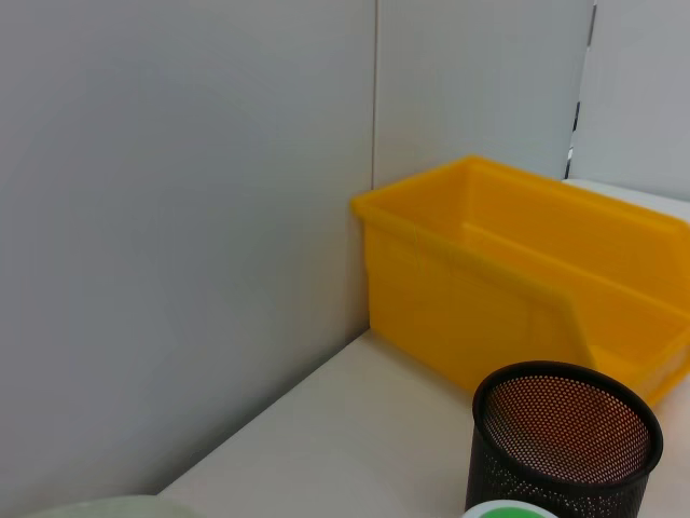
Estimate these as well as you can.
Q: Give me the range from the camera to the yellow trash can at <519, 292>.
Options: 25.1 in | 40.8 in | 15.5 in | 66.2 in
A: 15.5 in
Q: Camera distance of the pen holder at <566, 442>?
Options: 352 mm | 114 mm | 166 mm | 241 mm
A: 352 mm
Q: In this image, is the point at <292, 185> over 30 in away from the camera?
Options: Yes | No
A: No
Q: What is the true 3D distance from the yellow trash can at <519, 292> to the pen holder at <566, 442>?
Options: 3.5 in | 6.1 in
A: 3.5 in
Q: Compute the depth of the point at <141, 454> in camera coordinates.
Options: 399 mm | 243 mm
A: 399 mm
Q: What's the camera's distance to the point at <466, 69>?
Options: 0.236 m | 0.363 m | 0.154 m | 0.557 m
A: 0.557 m
